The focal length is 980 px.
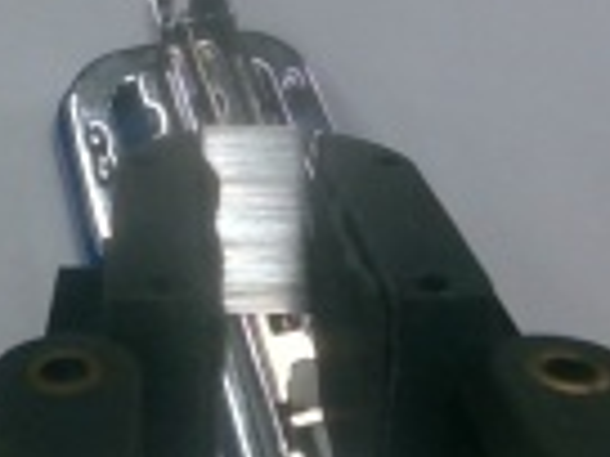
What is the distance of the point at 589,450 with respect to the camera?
6.5cm

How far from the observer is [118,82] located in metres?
0.200

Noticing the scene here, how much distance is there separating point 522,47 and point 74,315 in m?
0.180

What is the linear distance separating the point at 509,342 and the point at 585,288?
14.0 centimetres

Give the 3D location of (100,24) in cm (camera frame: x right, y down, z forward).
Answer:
(-5.0, -4.9, 23.0)

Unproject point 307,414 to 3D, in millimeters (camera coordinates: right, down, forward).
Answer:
(0, 28, 152)

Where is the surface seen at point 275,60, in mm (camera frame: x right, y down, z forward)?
(-7, -36, 205)

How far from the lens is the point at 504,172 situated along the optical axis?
0.221m

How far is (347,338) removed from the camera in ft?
0.284

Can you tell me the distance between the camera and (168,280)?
0.080m

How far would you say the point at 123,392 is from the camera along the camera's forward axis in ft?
0.220

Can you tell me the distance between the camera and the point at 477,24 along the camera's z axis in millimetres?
243

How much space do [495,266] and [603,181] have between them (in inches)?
1.36

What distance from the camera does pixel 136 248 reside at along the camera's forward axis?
0.274 feet

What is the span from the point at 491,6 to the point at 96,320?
187 mm

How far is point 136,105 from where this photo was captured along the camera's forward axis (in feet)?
0.642
